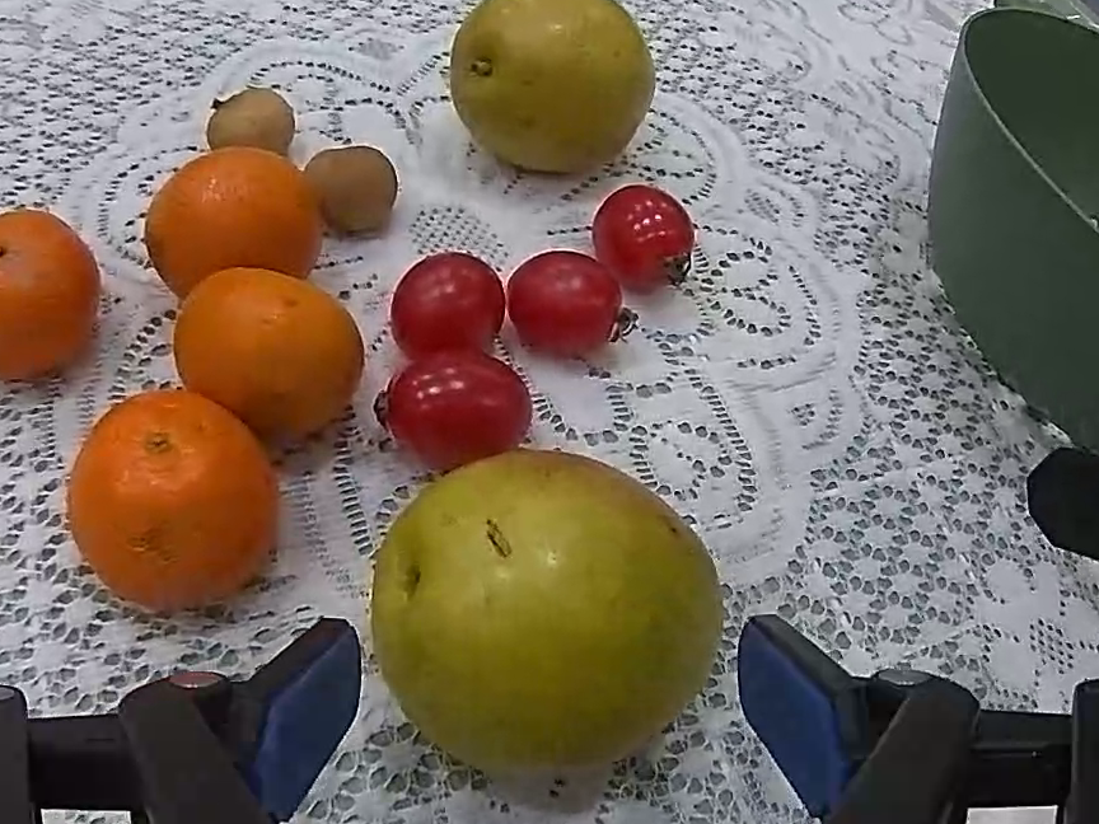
Do you know how wide the red tomato near (639, 229) is? In cm, please. Round it.
3 cm.
Need depth of the red tomato near (639, 229) from the camera.
1. 27 cm 2. 45 cm
1
Determine whether the green container near (1069, 149) or the red round fruit near (454, 407) is closer to the camera.
1. the green container 2. the red round fruit
2
